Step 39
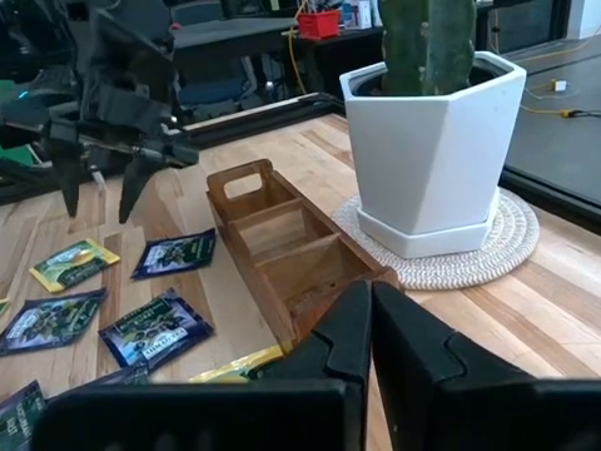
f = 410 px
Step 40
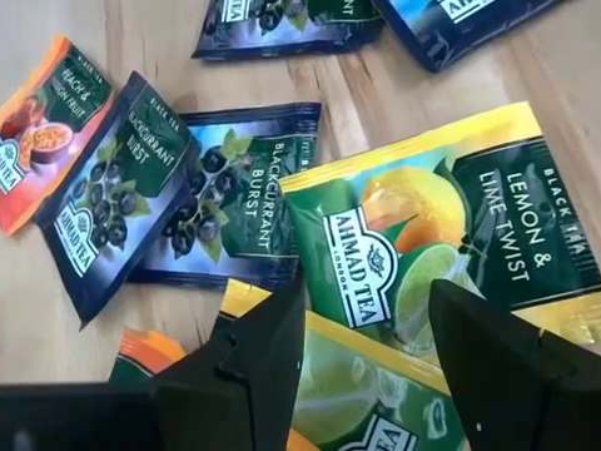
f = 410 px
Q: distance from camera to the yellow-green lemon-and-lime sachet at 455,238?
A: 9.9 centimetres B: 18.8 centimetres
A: A: 9.9 centimetres
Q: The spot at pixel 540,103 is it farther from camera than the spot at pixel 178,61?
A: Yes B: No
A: B: No
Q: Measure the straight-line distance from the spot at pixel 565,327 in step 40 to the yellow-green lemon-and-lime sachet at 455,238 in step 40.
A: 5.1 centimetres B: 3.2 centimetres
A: B: 3.2 centimetres
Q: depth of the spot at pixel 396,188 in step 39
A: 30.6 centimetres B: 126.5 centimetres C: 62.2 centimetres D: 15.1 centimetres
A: A: 30.6 centimetres
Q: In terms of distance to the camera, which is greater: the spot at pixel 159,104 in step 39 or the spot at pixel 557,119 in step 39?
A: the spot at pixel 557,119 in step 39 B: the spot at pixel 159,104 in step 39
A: A: the spot at pixel 557,119 in step 39
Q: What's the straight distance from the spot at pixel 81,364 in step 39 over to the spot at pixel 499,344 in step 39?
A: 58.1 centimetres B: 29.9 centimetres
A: B: 29.9 centimetres
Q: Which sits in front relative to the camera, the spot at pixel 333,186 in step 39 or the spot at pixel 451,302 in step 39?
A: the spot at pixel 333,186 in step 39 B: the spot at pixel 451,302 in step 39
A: B: the spot at pixel 451,302 in step 39
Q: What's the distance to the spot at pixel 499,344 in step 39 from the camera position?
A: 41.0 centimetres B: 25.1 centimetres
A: B: 25.1 centimetres
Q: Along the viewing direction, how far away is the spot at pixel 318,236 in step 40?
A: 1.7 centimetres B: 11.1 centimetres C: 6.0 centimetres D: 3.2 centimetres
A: B: 11.1 centimetres
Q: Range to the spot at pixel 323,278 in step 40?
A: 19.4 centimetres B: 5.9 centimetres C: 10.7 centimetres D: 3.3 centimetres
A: C: 10.7 centimetres
